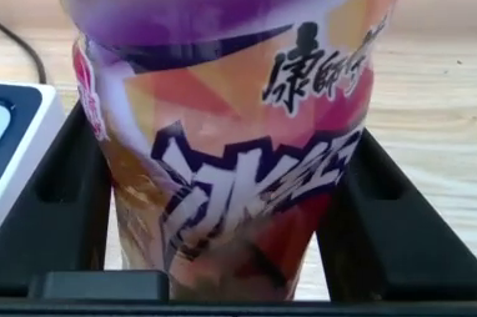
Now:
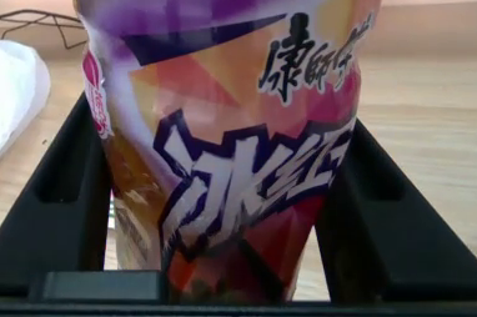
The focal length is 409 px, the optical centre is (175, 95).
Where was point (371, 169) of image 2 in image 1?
on the gripper
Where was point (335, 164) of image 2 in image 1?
on the gripper
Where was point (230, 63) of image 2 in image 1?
moved
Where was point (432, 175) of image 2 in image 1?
hidden
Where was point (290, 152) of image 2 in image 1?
on the gripper
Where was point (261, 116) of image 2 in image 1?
moved
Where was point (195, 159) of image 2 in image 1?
moved
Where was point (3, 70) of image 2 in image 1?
out of view
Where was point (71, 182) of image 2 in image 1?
on the gripper
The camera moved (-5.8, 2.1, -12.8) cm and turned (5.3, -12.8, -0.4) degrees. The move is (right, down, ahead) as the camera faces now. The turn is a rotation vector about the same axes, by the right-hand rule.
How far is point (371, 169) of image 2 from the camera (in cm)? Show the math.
Match in image 1: it moves with the camera, so can't triangulate
Depth ≈ 8.8 cm
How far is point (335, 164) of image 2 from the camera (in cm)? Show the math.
Match in image 1: it moves with the camera, so can't triangulate
Depth ≈ 8.2 cm
